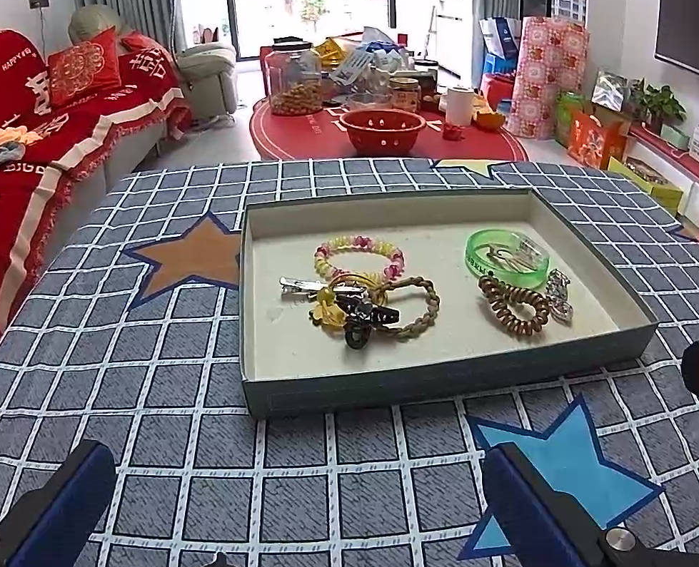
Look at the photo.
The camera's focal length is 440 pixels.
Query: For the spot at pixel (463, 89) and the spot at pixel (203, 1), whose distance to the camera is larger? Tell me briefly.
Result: I think the spot at pixel (203, 1).
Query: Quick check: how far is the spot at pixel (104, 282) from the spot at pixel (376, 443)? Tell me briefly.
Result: They're about 281 mm apart.
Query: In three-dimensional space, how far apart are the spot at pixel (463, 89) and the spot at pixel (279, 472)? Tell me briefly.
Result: roughly 1148 mm
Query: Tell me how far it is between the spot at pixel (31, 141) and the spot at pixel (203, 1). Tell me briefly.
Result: I get 3485 mm.
